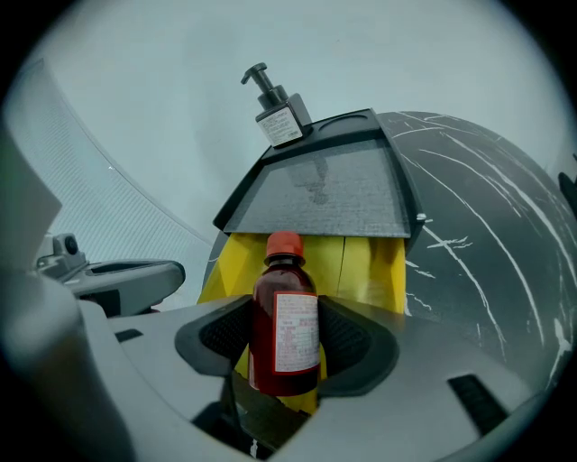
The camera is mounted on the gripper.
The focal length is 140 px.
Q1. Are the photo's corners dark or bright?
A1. Dark

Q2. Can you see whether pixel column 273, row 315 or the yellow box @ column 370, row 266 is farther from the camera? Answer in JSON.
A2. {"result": "yellow box @ column 370, row 266"}

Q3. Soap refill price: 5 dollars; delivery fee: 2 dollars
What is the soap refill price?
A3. The soap refill price is 5 dollars.

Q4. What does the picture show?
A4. A gripper holds a dark red bottle with a red cap in front of a yellow container, a dark tray and a pump bottle on a black marbled surface.

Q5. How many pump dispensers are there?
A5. One

